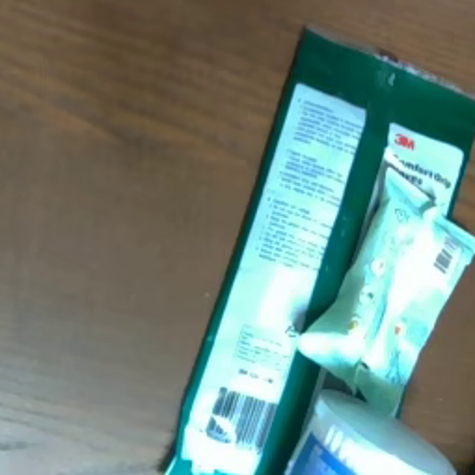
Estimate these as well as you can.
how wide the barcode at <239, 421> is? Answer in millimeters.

My estimate is 34 mm.

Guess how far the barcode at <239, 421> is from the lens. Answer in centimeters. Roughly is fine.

Somewhere near 36 cm.

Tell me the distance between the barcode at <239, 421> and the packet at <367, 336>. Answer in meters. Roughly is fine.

It comes to 0.09 m.

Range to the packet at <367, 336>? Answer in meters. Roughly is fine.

Estimated at 0.35 m.

